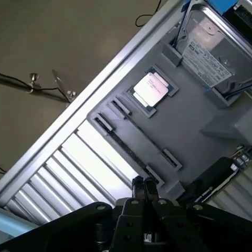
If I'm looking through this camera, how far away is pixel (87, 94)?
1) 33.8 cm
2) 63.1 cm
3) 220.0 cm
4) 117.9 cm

1)

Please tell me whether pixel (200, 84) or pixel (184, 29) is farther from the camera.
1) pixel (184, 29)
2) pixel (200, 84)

2)

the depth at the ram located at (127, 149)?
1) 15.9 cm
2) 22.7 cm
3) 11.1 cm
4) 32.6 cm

4)

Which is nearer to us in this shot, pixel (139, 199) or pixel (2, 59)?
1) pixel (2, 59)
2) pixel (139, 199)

2)

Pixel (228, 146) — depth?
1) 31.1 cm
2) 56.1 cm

1)

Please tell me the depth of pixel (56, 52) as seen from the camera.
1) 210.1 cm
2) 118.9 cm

2)

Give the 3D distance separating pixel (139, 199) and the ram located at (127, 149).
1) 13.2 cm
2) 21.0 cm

2)

